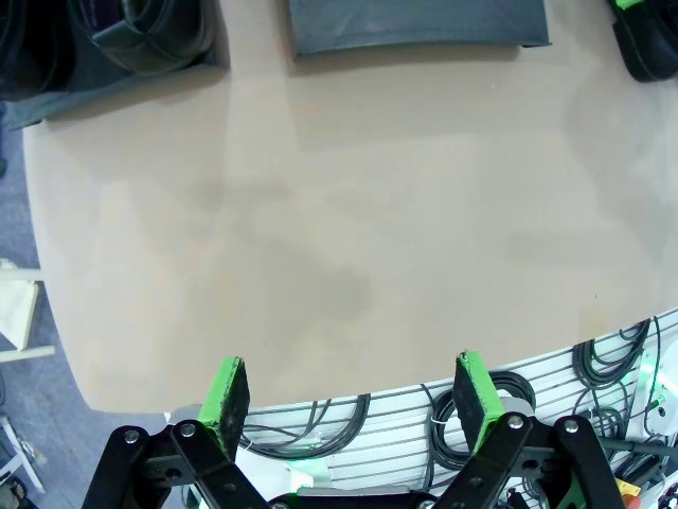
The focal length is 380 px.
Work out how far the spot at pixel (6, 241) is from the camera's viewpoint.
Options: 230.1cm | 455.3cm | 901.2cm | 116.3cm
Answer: 116.3cm
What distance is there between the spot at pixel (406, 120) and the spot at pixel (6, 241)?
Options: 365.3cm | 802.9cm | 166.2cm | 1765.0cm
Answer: 166.2cm
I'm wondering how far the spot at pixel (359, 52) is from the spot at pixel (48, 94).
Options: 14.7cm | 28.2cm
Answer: 28.2cm
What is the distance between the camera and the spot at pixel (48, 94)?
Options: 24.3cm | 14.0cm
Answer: 24.3cm
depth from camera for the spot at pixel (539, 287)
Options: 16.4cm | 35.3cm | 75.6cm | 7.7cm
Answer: 35.3cm
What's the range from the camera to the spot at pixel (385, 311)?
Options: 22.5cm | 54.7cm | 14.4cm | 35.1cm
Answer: 35.1cm
